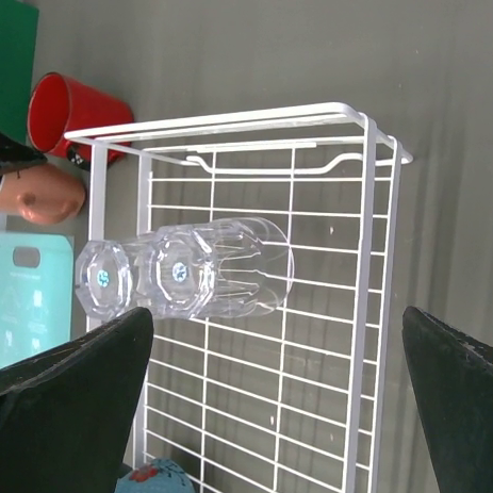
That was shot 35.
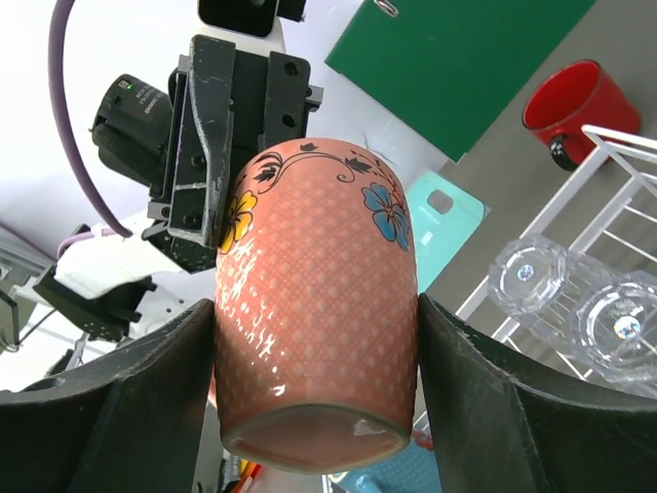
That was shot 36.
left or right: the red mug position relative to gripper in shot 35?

Left.

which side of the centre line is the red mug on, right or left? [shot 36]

Right.

